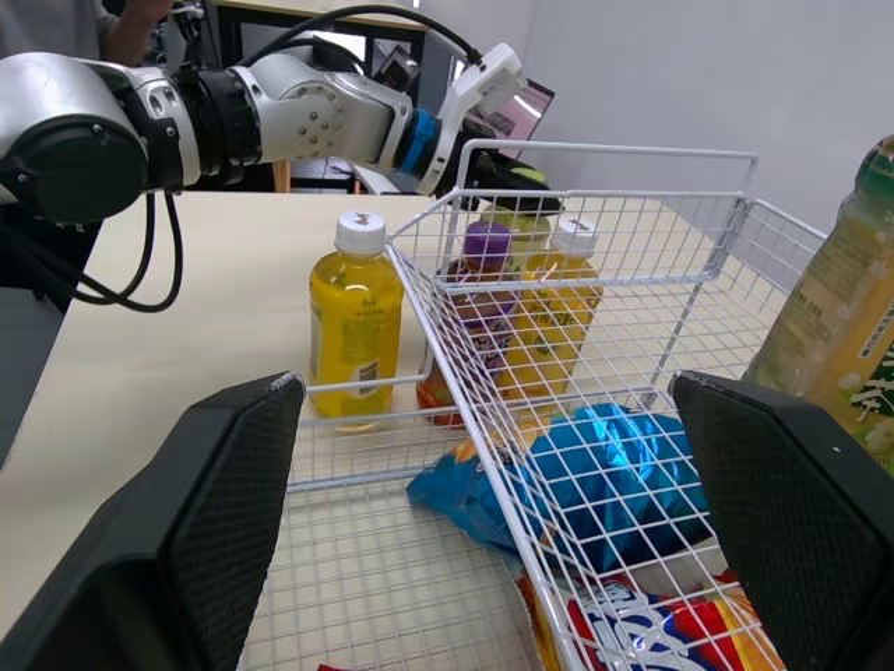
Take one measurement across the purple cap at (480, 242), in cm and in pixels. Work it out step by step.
Actual size ≈ 2.4 cm
Endpoints: (464, 241), (508, 246)
Size in the image = √((508 - 464)² + (246 - 241)²) = 44 px
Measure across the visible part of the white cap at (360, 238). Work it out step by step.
Actual size ≈ 2.5 cm
Endpoints: (359, 255), (362, 213)
Size in the image = √((362 - 359)² + (255 - 213)²) = 42 px
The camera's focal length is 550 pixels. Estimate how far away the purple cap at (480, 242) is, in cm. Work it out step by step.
Depth = focal length × actual size / size in the image = 550 × 2.4 / 44 = 30.0 cm
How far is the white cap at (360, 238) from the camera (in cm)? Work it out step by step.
Depth = focal length × actual size / size in the image = 550 × 2.5 / 42 = 32.7 cm
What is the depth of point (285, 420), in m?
0.090
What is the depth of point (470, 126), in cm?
38.4
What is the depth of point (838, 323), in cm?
17.5
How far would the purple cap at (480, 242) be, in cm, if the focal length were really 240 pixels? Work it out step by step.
Depth = focal length × actual size / size in the image = 240 × 2.4 / 44 = 13.1 cm
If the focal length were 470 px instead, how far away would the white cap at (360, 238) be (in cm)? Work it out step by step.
Depth = focal length × actual size / size in the image = 470 × 2.5 / 42 = 28.0 cm
